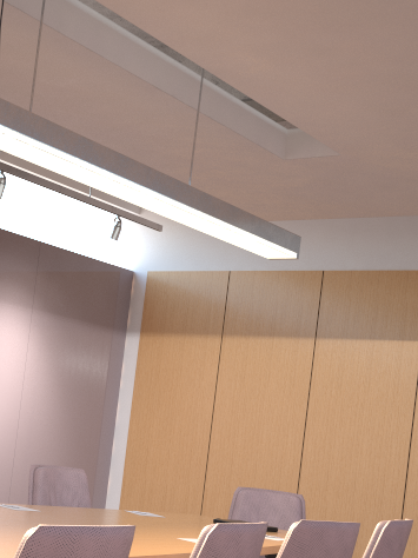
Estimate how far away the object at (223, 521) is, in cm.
618.0
